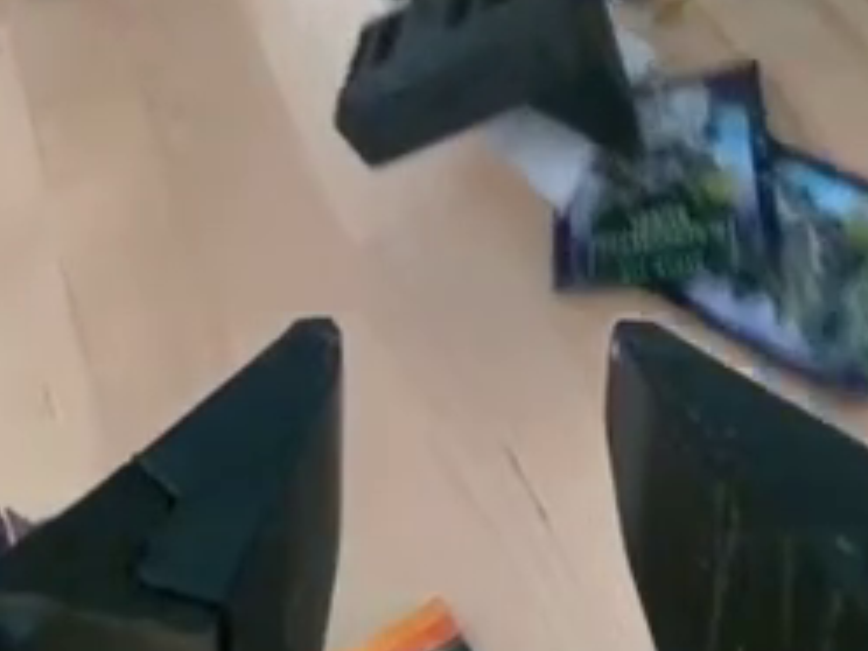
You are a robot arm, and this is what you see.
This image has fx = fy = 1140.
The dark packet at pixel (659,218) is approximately 5.3 cm in width.
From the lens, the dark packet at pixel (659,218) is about 33.8 cm away.
